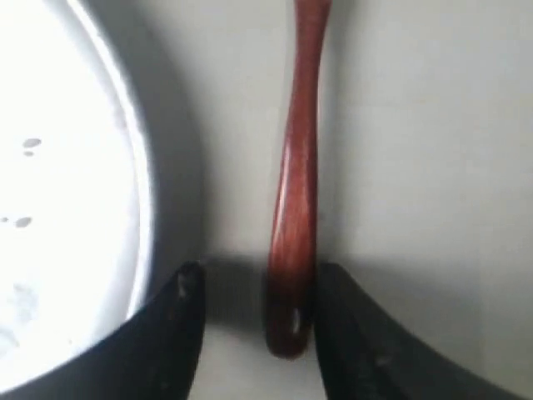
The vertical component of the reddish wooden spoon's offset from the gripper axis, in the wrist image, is 0.013 m up.
